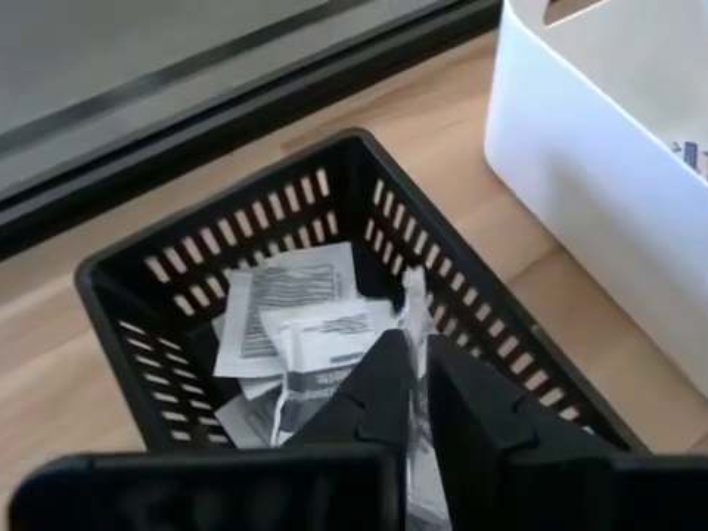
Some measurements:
[INFO] point (x=276, y=84)/the black bin located at (x=199, y=244) closer to camera: the black bin located at (x=199, y=244)
[INFO] point (x=372, y=208) vs point (x=137, y=272) closest: point (x=137, y=272)
[INFO] estimated depth of point (x=637, y=369): 0.19 meters
[INFO] proximity winner point (x=186, y=118) vs point (x=129, y=427): point (x=129, y=427)
[INFO] camera-to-point (x=568, y=205) distance: 0.20 meters
[INFO] dist the black bin located at (x=199, y=244) to point (x=568, y=205): 0.15 meters
[INFO] point (x=129, y=427) distance from point (x=137, y=272): 0.06 meters
